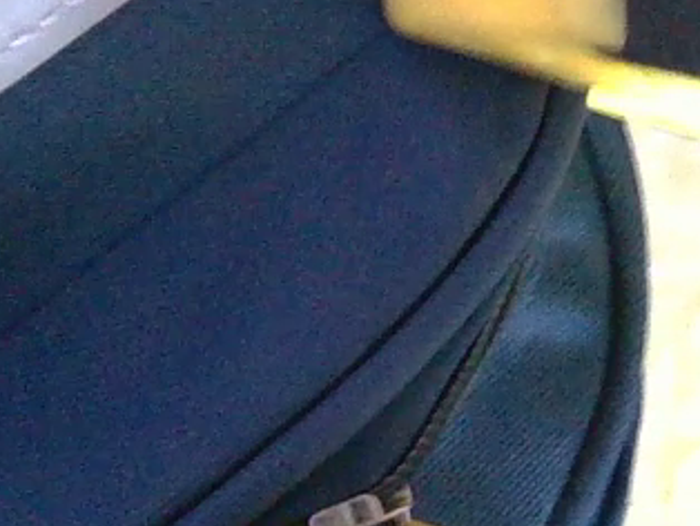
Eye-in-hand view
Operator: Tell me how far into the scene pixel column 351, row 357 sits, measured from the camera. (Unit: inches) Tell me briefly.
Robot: Its depth is about 3.4 in.
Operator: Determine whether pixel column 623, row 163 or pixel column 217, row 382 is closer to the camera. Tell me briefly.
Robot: Pixel column 217, row 382 sits closer.
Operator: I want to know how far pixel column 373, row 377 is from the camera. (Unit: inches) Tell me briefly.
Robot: Somewhere near 3.3 in.
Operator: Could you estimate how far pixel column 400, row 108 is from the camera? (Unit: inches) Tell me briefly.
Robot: I'd say 3.8 in.
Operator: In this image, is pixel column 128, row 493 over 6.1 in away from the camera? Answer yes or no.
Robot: no
